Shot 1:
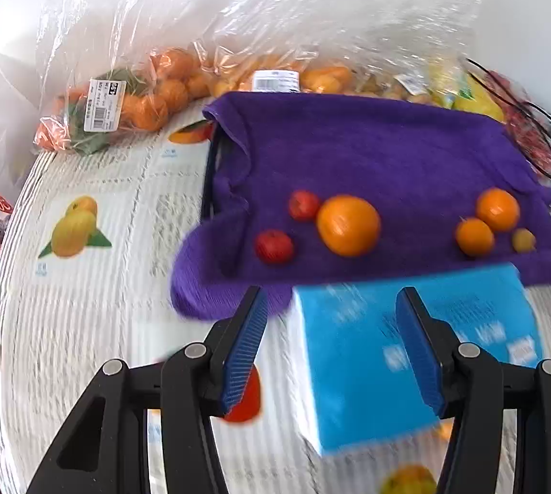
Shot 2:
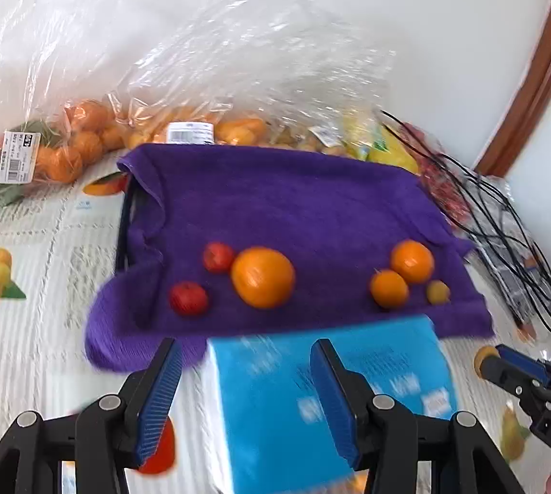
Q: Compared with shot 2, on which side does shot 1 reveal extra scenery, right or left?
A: left
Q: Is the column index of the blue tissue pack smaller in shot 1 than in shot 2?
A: no
